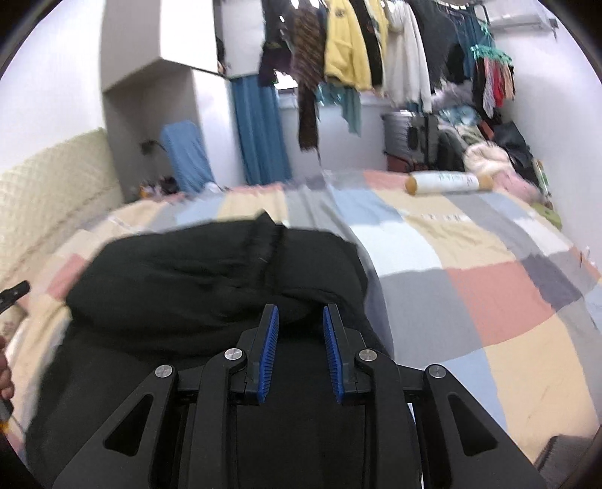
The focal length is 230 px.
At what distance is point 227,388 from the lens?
2.33 inches

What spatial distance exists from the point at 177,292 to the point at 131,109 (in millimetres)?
1516

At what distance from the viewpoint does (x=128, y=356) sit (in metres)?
0.229

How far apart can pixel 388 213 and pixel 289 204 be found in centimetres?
28.9

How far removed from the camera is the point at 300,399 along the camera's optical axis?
19.6 centimetres

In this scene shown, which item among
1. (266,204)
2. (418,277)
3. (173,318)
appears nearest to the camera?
(173,318)

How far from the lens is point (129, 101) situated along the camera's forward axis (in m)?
0.932

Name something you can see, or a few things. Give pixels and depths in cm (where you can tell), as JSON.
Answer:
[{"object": "white roll", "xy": [447, 182], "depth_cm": 63.7}, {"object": "blue curtain", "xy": [259, 132], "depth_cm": 187.1}, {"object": "rack", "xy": [486, 14]}]

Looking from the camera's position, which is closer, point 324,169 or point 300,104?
point 300,104

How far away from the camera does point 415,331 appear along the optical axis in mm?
275

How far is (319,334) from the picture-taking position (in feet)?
0.815

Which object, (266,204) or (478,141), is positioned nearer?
(266,204)

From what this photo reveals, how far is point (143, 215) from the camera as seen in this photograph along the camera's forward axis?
76.5cm

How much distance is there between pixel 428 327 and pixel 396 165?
6.324 ft

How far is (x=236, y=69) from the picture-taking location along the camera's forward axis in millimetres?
1502

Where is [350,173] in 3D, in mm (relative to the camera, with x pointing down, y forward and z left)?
(-301, 849, -200)

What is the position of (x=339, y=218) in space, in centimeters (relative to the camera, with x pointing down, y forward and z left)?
(-7.7, 54.9, -9.9)

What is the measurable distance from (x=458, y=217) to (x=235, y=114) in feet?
6.442
